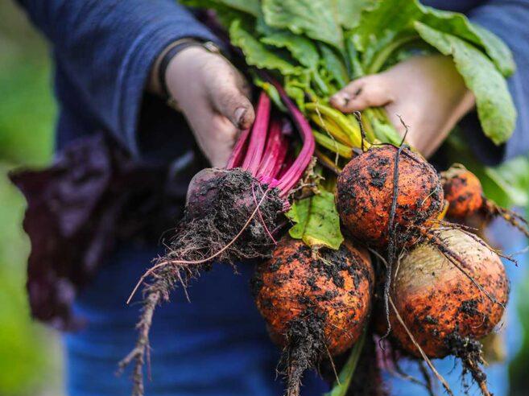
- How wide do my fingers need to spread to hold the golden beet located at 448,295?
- Just about 0.077 metres.
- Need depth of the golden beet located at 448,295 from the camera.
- About 0.613 metres.
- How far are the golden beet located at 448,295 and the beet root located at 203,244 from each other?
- ~0.168 metres
